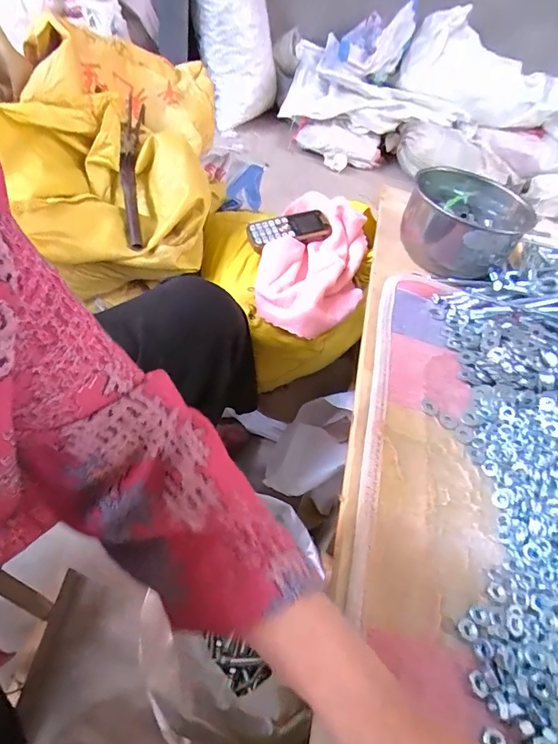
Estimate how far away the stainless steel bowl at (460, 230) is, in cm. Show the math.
Edges: (401, 222), (536, 222)
True span ≈ 19.8 cm
Span in the image = 536 - 401 = 135 px
Focal length ≈ 430 px
Depth = focal length · true span / span in the image = 430 · 19.8 / 135 = 63.1 cm
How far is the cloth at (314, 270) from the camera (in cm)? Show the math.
Edges: (311, 191), (311, 339)
True span ≈ 22.3 cm
Span in the image = 339 - 191 = 148 px
Depth = focal length · true span / span in the image = 430 · 22.3 / 148 = 64.8 cm
